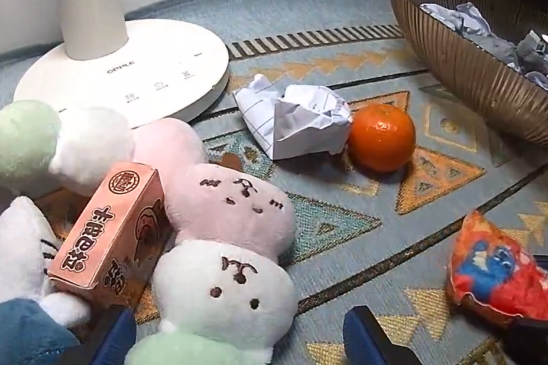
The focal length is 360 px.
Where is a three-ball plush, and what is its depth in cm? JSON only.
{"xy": [217, 330], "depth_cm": 11.1}
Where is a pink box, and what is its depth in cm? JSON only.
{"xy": [107, 244], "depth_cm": 11.6}
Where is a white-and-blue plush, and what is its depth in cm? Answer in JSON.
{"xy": [21, 287], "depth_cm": 10.5}
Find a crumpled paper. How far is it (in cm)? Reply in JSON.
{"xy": [301, 115], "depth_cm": 16.6}
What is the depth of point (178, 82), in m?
0.216
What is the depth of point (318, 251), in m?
0.164
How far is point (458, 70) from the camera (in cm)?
18.5
